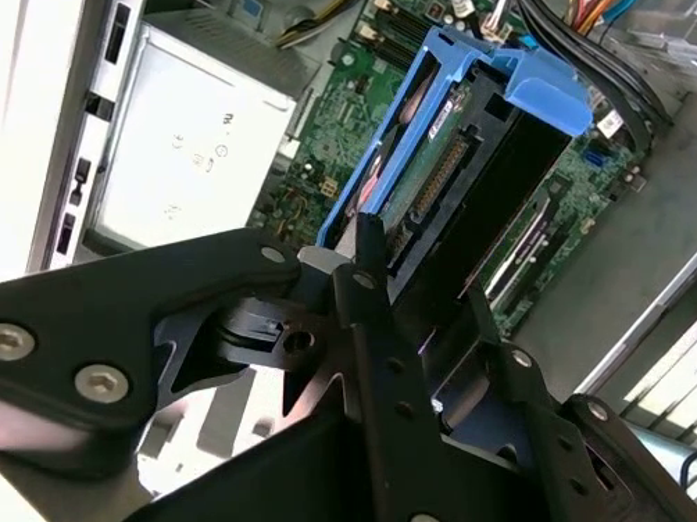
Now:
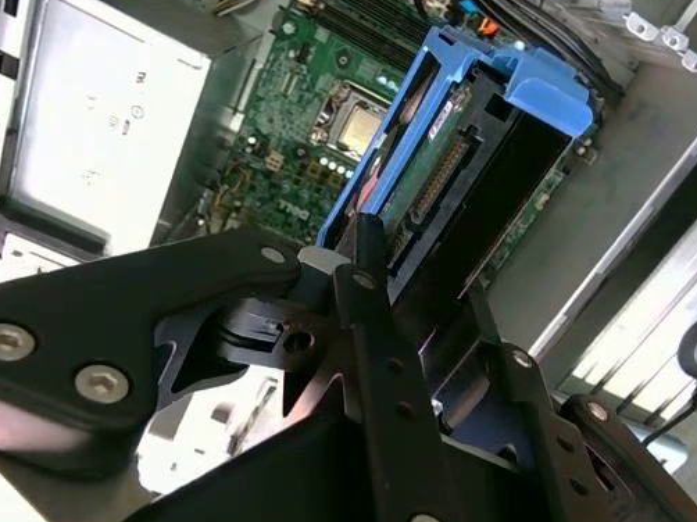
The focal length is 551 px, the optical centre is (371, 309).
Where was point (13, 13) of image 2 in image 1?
[113, 60]
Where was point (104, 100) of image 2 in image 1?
[191, 140]
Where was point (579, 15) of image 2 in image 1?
[633, 50]
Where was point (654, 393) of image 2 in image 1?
[688, 410]
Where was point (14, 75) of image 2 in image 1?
[108, 117]
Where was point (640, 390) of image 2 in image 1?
[674, 407]
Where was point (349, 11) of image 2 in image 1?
[407, 44]
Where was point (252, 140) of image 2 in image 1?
[308, 167]
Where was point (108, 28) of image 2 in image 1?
[200, 72]
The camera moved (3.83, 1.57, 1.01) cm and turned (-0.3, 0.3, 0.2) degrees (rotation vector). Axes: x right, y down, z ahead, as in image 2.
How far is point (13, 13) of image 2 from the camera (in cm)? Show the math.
Same point in image 1: (113, 60)
Lens distortion: small
Without the rotation = (113, 60) rotated by (0.3, -0.3, -0.2) degrees = (108, 57)
Shift in x = 108 − 13 = 95 px
Pixels from centre = 108 − 371 = -263 px
Depth = (focal length × move right − pixels from centre × move ahead) / shift = (551 × 3.83 − (-263) × 1.01) / 95 = (2110.33 − (-265.63)) / 95 = 2375.96 / 95 = 25.0 cm
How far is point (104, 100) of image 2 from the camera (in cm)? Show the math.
Same point in image 1: (191, 140)
Lens distortion: small
Without the rotation = (191, 140) rotated by (0.3, -0.3, -0.2) degrees = (187, 137)
Shift in x = 187 − 104 = 83 px
Pixels from centre = 187 − 371 = -184 px
Depth = (focal length × move right − pixels from centre × move ahead) / shift = (551 × 3.83 − (-184) × 1.01) / 83 = (2110.33 − (-185.84)) / 83 = 2296.17 / 83 = 27.7 cm
